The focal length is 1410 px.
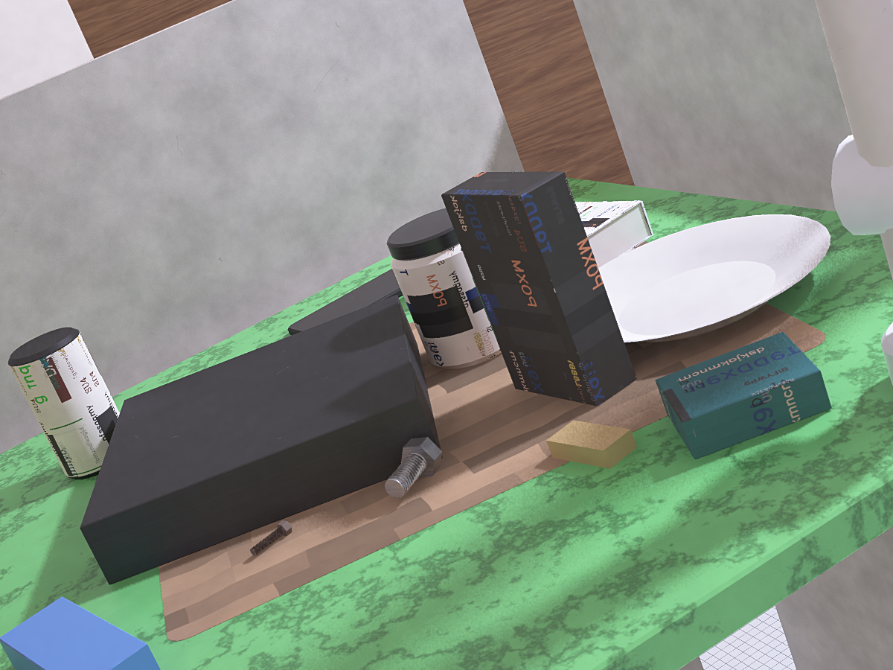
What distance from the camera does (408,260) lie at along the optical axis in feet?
3.71

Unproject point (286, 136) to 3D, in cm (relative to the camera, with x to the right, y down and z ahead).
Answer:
(-17.7, -21.9, 155.8)

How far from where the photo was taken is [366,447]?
3.286 ft

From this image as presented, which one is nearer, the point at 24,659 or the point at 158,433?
the point at 24,659

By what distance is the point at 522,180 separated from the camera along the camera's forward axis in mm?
975

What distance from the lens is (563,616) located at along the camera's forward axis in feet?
2.52

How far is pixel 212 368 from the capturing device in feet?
4.03

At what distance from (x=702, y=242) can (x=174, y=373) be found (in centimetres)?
56.5

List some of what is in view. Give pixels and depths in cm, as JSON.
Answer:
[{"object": "bolt", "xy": [414, 465], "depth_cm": 97.4}]

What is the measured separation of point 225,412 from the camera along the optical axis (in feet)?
3.64

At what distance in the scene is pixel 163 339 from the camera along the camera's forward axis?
153.7 centimetres

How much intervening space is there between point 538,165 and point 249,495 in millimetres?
3434

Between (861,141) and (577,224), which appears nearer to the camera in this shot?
(861,141)

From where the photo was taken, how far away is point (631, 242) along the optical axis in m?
1.27

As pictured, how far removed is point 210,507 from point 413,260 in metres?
0.26

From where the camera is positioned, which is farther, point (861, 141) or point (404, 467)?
point (404, 467)

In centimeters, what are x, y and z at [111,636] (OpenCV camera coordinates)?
(-20.8, 18.7, 87.6)

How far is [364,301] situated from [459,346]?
27.2 cm
